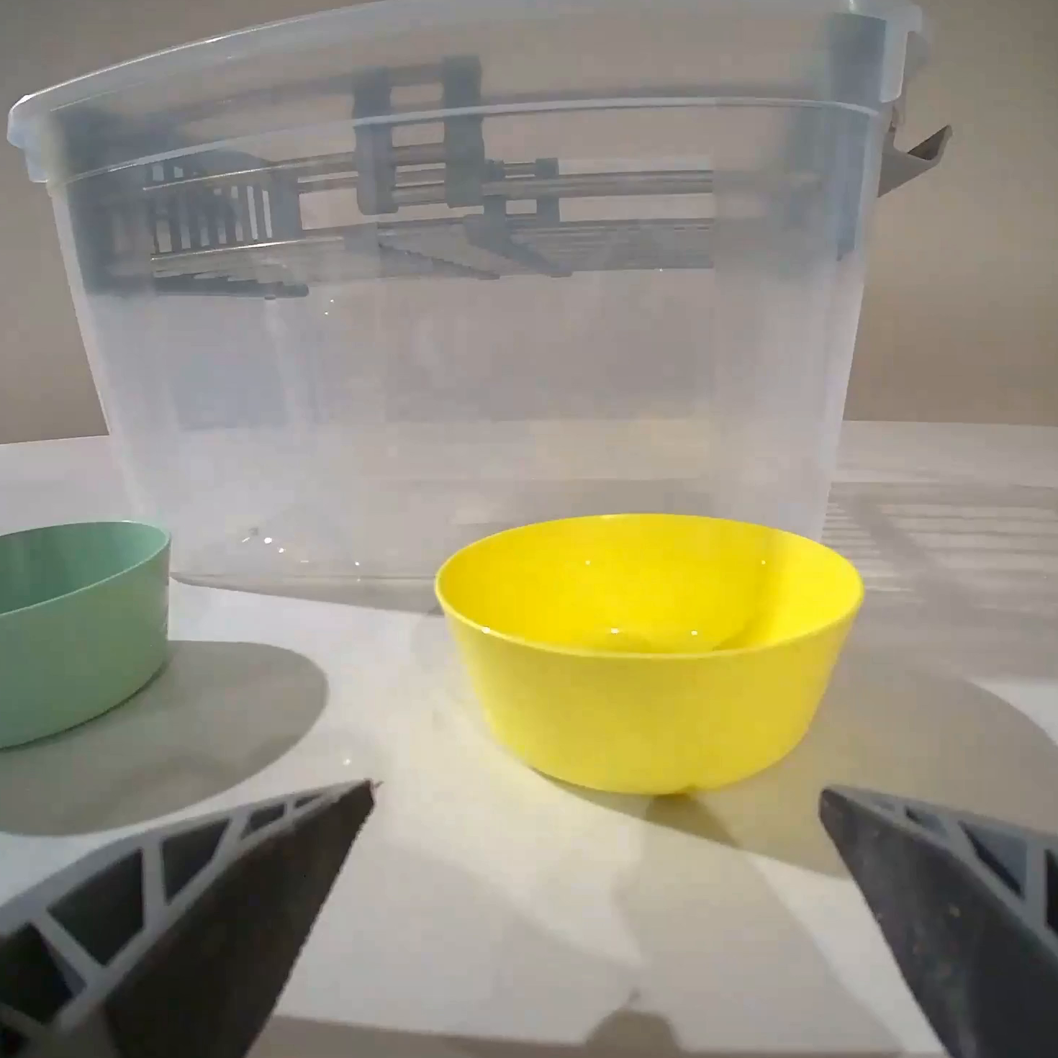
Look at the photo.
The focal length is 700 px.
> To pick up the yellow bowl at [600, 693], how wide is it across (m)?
0.092
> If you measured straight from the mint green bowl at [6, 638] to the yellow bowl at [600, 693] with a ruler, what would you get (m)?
0.169
